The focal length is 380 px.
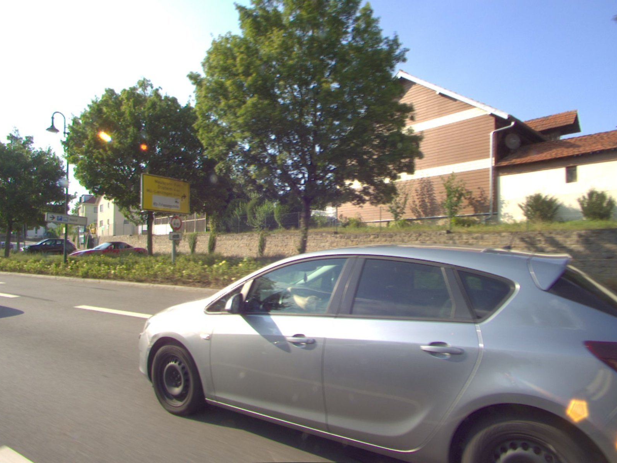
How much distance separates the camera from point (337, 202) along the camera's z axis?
11.6 metres

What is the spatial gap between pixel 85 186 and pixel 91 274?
3501 mm

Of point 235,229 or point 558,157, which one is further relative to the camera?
point 235,229

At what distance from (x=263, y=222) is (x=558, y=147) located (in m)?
18.2

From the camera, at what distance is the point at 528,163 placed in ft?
56.7

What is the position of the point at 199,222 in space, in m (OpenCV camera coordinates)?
(-10.61, -0.88, 36.72)

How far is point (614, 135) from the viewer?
17.3 metres

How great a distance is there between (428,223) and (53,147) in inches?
976

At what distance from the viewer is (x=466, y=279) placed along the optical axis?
7.35 ft

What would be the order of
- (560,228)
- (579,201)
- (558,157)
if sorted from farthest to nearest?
(558,157)
(579,201)
(560,228)

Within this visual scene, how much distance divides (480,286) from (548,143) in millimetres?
21114

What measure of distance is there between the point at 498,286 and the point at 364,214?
72.4 feet

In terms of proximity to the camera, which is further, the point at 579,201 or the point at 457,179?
the point at 457,179

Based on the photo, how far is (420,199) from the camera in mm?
21233

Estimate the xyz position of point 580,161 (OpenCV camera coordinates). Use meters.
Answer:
(11.27, -2.79, 16.11)

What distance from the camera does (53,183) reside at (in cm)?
2406

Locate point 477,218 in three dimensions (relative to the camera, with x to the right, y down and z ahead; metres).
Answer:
(8.36, -0.60, 18.99)

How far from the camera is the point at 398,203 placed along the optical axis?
21.3 m

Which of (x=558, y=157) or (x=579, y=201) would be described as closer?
(x=579, y=201)

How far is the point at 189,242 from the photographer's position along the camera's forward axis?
3321cm

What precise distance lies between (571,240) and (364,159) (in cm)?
827

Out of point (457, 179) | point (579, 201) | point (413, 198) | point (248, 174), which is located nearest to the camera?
point (248, 174)

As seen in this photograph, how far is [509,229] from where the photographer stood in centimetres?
1586
